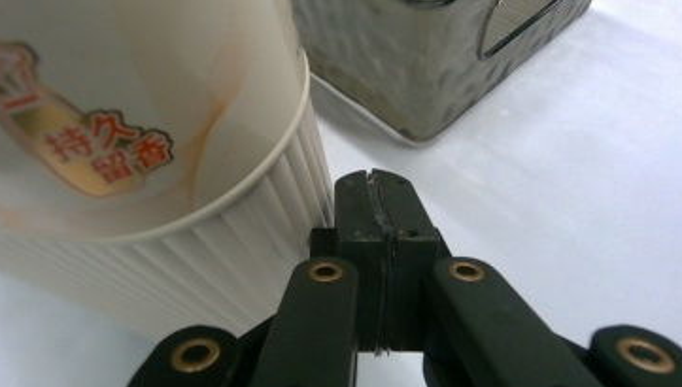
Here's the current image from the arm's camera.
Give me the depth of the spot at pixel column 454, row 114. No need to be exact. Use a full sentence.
The spot at pixel column 454, row 114 is at a depth of 8in.
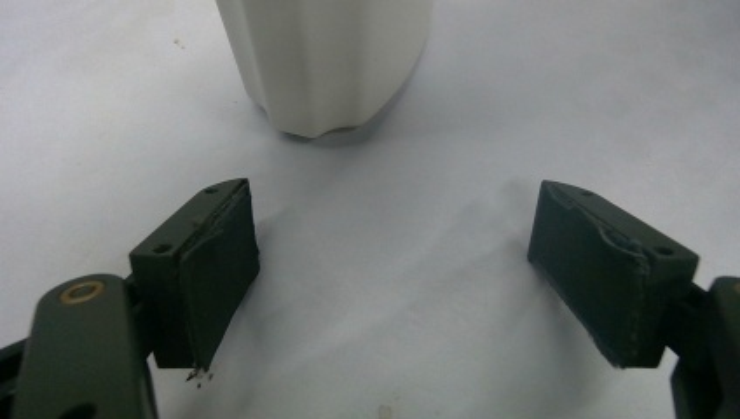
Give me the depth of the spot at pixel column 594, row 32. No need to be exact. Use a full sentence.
The spot at pixel column 594, row 32 is at a depth of 6in.
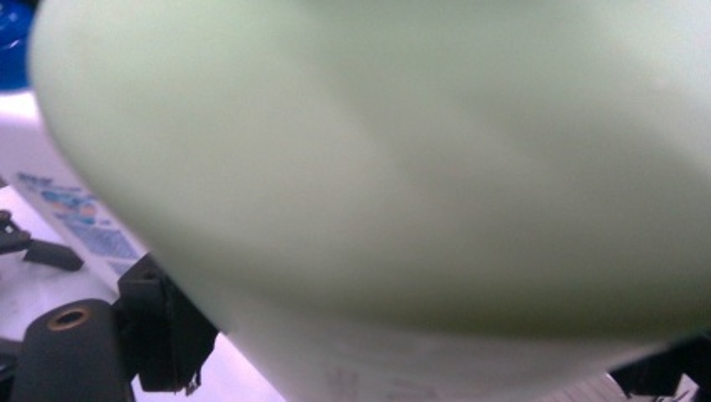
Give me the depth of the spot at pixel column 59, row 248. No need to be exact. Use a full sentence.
The spot at pixel column 59, row 248 is at a depth of 12in.
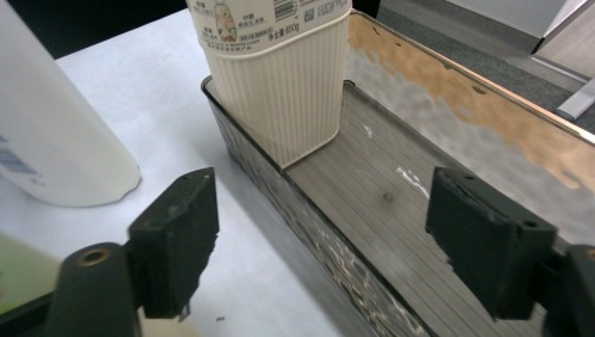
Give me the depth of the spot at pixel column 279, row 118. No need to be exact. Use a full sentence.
The spot at pixel column 279, row 118 is at a depth of 8in.
